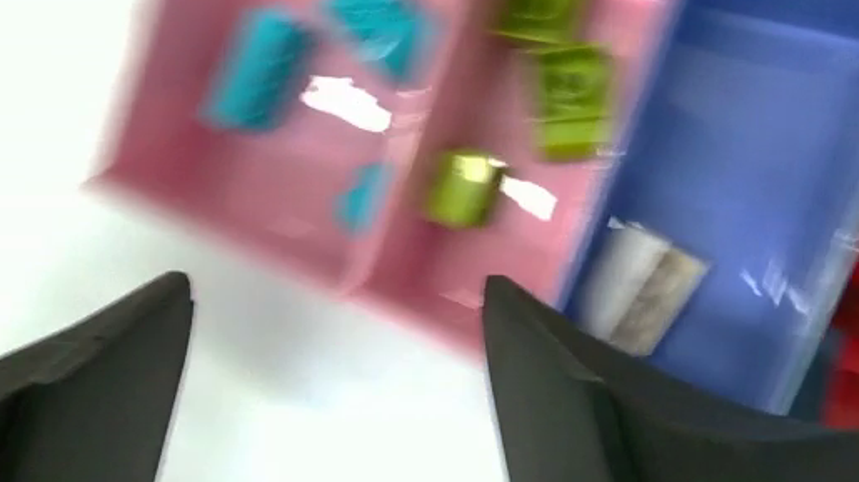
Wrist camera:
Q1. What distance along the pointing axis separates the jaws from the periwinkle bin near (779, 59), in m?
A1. 0.136

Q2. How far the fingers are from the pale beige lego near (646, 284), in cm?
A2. 16.0

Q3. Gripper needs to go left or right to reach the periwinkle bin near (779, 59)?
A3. right

